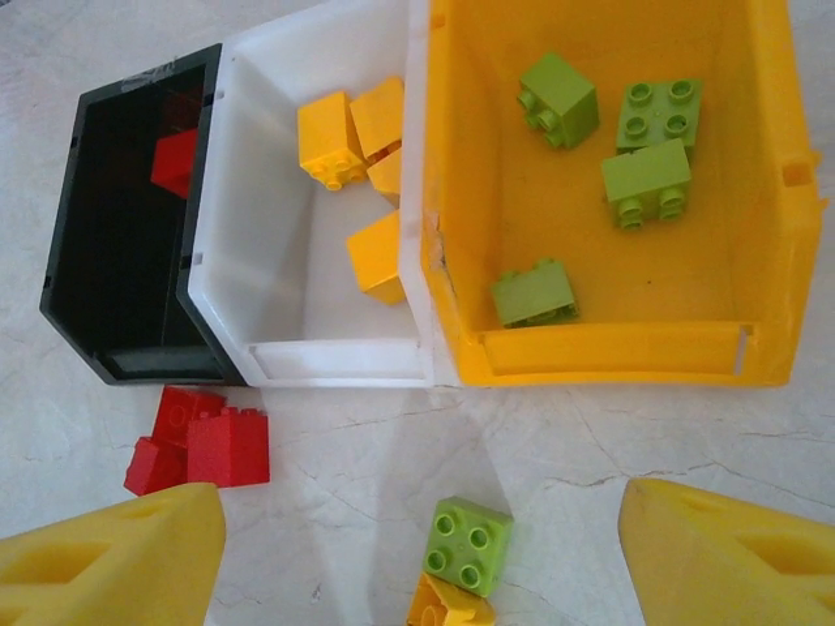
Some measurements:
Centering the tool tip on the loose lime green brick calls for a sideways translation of 23 mm to the right.
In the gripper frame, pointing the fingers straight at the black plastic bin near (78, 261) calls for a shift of 203 mm to the left and 34 mm down.
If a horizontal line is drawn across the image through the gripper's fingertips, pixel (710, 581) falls below it.
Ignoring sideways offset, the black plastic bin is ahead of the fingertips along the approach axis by 221 mm.
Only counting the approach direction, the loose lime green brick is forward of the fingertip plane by 86 mm.
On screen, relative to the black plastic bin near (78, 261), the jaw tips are lower.
